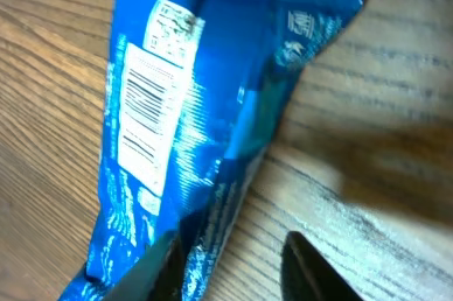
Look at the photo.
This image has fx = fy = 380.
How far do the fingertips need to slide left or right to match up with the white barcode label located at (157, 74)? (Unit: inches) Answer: left: 0.8 in
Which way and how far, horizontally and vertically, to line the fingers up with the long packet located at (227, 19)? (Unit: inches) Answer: left: 0.0 in, up: 2.1 in
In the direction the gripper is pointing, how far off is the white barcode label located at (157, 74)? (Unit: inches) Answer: about 1.1 in
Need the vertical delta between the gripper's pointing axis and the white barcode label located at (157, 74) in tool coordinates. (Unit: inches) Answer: up: 1.5 in
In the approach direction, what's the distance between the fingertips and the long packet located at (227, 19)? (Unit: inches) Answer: about 1.0 in
